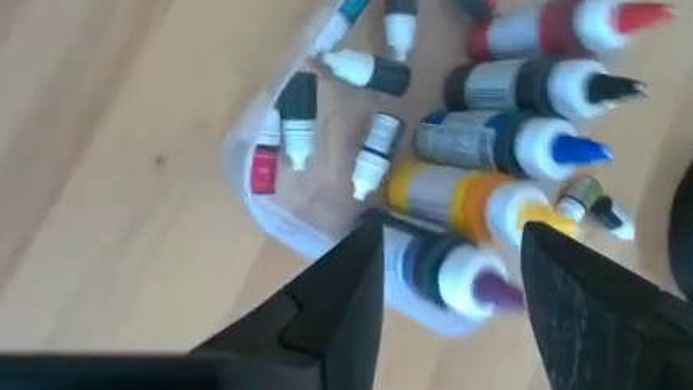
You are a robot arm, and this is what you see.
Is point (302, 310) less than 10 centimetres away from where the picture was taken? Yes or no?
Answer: yes
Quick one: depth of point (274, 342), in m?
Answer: Close to 0.063 metres.
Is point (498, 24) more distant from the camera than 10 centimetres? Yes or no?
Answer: yes
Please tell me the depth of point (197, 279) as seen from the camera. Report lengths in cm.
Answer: Roughly 26.6 centimetres from the viewpoint.
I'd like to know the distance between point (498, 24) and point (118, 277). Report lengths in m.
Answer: My estimate is 0.236 metres.
